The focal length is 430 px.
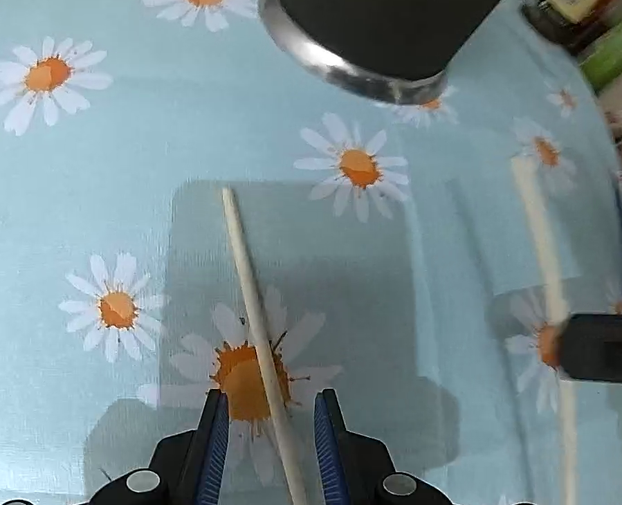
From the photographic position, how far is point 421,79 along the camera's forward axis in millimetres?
217

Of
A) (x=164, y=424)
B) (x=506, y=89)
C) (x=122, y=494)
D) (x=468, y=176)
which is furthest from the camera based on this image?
(x=506, y=89)

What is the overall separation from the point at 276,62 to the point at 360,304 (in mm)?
125

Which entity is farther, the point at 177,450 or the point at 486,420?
the point at 486,420

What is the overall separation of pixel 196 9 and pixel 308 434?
0.211 m

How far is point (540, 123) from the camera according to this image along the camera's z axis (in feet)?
0.872

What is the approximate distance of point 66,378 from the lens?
0.119 m

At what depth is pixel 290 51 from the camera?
0.201m

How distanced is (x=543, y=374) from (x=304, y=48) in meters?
0.202

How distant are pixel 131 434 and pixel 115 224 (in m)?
0.074

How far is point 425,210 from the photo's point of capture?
193 millimetres

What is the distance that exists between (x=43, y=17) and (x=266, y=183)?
15.2cm

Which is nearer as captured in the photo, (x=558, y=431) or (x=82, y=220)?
(x=82, y=220)

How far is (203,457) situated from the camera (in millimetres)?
84

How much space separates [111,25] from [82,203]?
0.342 feet

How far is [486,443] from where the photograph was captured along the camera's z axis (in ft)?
0.531

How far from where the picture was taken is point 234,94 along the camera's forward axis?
0.182 metres

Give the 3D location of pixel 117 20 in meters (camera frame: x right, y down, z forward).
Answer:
(-0.094, -0.121, 0.178)

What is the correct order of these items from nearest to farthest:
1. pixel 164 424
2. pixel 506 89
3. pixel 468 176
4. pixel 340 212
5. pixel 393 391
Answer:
1. pixel 164 424
2. pixel 393 391
3. pixel 340 212
4. pixel 468 176
5. pixel 506 89

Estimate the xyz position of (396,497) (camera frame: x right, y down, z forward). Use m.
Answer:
(0.017, 0.046, 0.071)

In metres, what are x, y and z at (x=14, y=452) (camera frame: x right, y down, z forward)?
(-0.096, 0.063, 0.103)

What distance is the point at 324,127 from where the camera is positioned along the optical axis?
0.191 m

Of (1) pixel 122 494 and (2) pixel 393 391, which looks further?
(2) pixel 393 391
